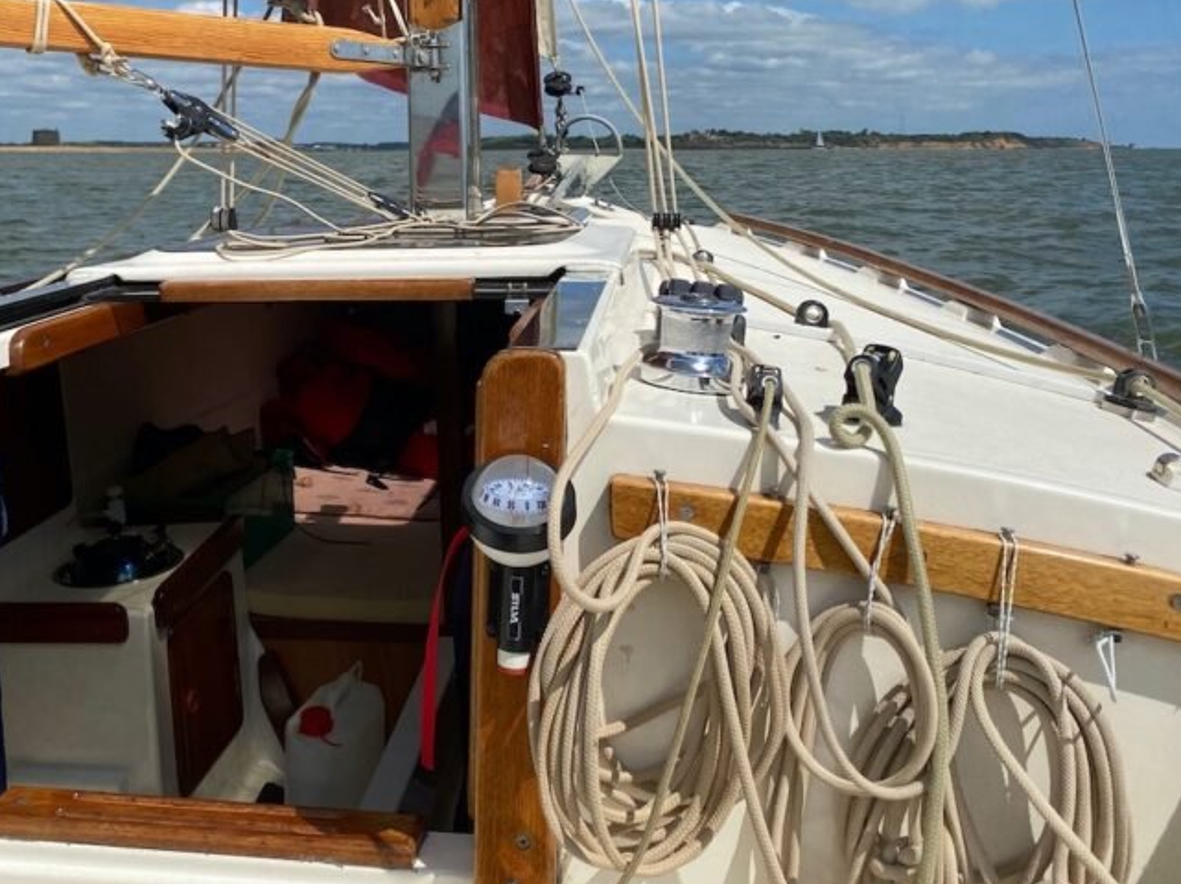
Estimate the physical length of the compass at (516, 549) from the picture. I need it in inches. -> I make the compass at (516, 549) about 8.8in.
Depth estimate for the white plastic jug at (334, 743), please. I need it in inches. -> Roughly 88.4in from the viewpoint.
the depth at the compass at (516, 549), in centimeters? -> I'd estimate 143.0cm.
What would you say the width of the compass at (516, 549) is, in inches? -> About 3.7in.
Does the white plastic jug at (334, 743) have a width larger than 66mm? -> Yes
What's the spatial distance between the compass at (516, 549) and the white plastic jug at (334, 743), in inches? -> ~37.5in
